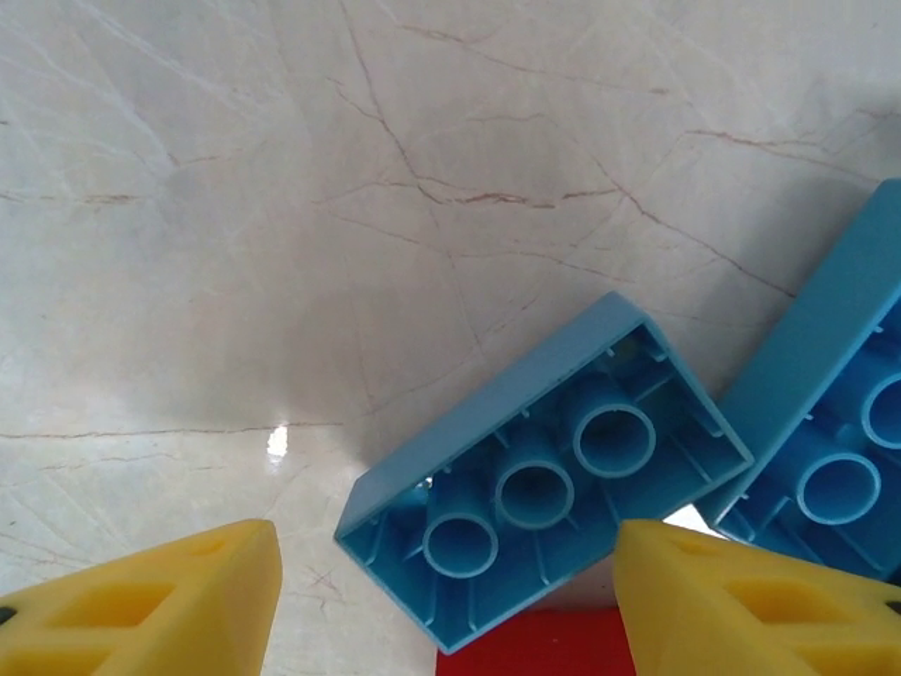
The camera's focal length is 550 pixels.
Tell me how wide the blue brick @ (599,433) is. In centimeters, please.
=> 3.6
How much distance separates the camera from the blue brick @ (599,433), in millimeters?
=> 94
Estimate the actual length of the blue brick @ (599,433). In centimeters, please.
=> 6.2
